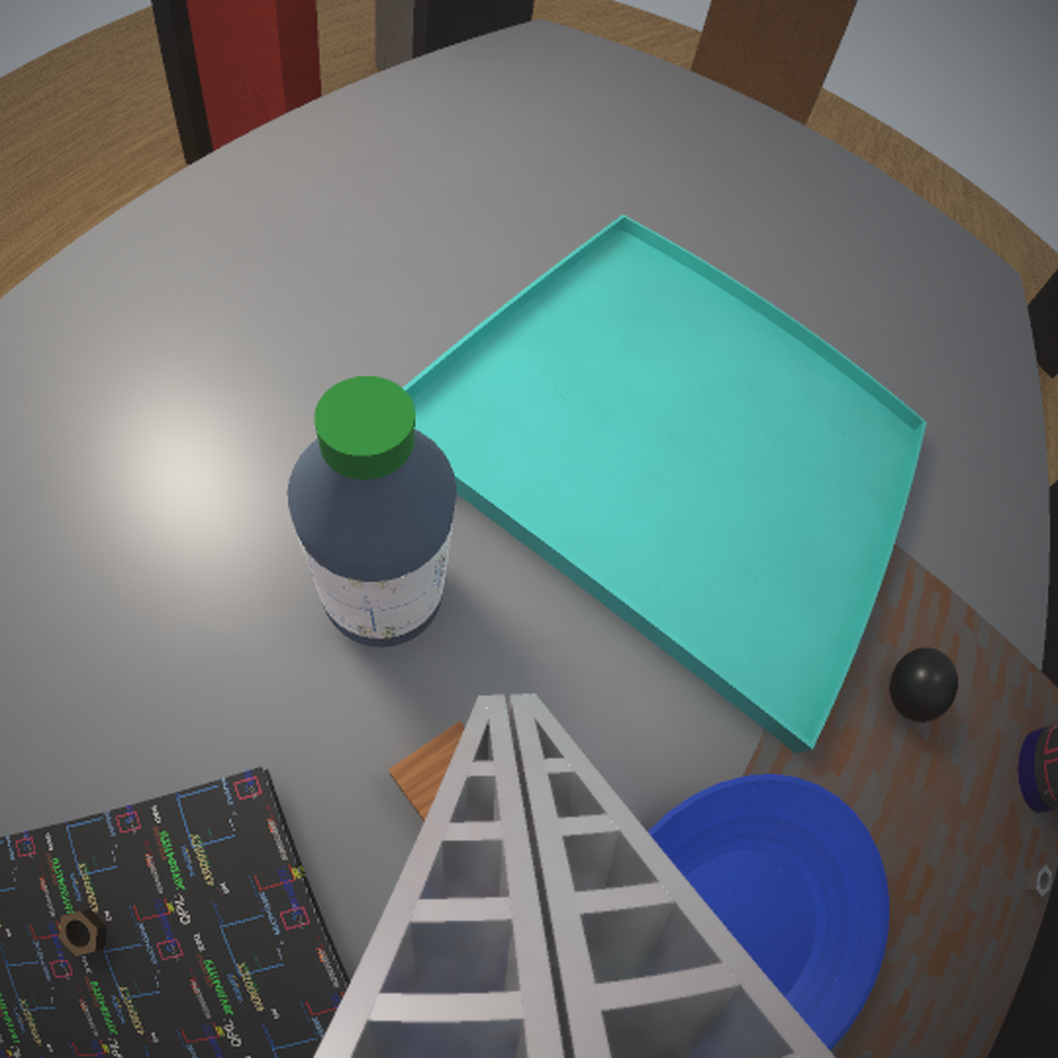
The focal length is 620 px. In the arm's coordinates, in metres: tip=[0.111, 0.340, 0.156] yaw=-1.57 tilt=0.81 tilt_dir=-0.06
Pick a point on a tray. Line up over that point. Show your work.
Tray: at (684, 465)
Going straight down, the gripper lands at: (451, 780)
Error right in the picture ≈ 0.142 m
Error up in the picture ≈ 0.171 m
Picture right, in the arm's axes = (cos(yaw), sin(yaw)) = (cos(-1.57), sin(-1.57)) = (0.001, -1.000)
Picture up, in the arm's axes = (-sin(yaw), cos(yaw)) = (1.000, 0.001)
Move = error right · picture right + error up · picture up = 0.142 · (0.001, -1.000) + 0.171 · (1.000, 0.001) = (0.171, -0.142) m
Target = tip + move = (0.111, 0.340) + (0.171, -0.142) = (0.282, 0.198) m
Distance to move = √(0.171² + (-0.142)²) = 0.222 m
Lined up to begin with (within 0.02 m)? 0.222 ≥ 0.02, so no
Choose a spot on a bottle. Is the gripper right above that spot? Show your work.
Bottle: at (373, 512)
Going straight down, the gripper lands at: (451, 780)
Error right in the picture ≈ -0.029 m
Error up in the picture ≈ 0.076 m
Picture right, in the arm's axes = (cos(yaw), sin(yaw)) = (cos(-1.57), sin(-1.57)) = (0.001, -1.000)
Picture up, in the arm's axes = (-sin(yaw), cos(yaw)) = (1.000, 0.001)
Move = error right · picture right + error up · picture up = -0.029 · (0.001, -1.000) + 0.076 · (1.000, 0.001) = (0.076, 0.029) m
Target = tip + move = (0.111, 0.340) + (0.076, 0.029) = (0.187, 0.369) m
Distance to move = √(0.076² + 0.029²) = 0.081 m
Lined up (within 0.02 m)? 0.081 ≥ 0.02, so no
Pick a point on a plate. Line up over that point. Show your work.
Plate: at (788, 888)
Going straight down, the gripper lands at: (451, 780)
Error right in the picture ≈ 0.167 m
Error up in the picture ≈ -0.070 m
Picture right, in the arm's axes = (cos(yaw), sin(yaw)) = (cos(-1.57), sin(-1.57)) = (0.001, -1.000)
Picture up, in the arm's axes = (-sin(yaw), cos(yaw)) = (1.000, 0.001)
Move = error right · picture right + error up · picture up = 0.167 · (0.001, -1.000) + (-0.070) · (1.000, 0.001) = (-0.070, -0.167) m
Target = tip + move = (0.111, 0.340) + (-0.070, -0.167) = (0.041, 0.173) m
Distance to move = √((-0.070)² + (-0.167)²) = 0.181 m
Lined up to begin with (within 0.02 m)? 0.181 ≥ 0.02, so no
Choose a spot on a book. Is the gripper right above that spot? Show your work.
Book: at (169, 917)
Going straight down, the gripper lands at: (451, 780)
Error right in the picture ≈ -0.122 m
Error up in the picture ≈ -0.069 m
Picture right, in the arm's axes = (cos(yaw), sin(yaw)) = (cos(-1.57), sin(-1.57)) = (0.001, -1.000)
Picture up, in the arm's axes = (-sin(yaw), cos(yaw)) = (1.000, 0.001)
Move = error right · picture right + error up · picture up = -0.122 · (0.001, -1.000) + (-0.069) · (1.000, 0.001) = (-0.069, 0.122) m
Target = tip + move = (0.111, 0.340) + (-0.069, 0.122) = (0.042, 0.462) m
Distance to move = √((-0.069)² + 0.122²) = 0.140 m
Lined up (within 0.02 m)? 0.140 ≥ 0.02, so no
